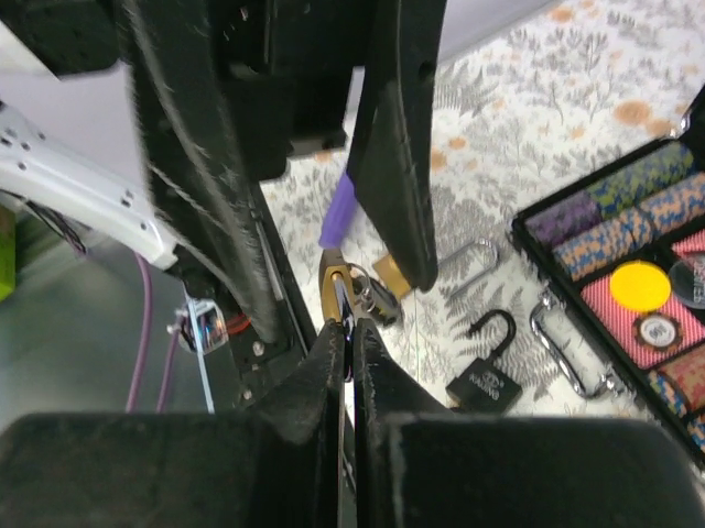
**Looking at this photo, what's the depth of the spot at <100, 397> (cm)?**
About 61.2 cm.

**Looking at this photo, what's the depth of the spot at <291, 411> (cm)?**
About 7.7 cm.

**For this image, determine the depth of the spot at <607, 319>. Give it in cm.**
About 44.2 cm.

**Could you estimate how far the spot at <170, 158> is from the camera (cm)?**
About 16.9 cm.

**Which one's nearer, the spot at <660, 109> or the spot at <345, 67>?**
The spot at <345, 67>.

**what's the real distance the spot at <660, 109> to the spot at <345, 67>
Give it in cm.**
About 54.7 cm.

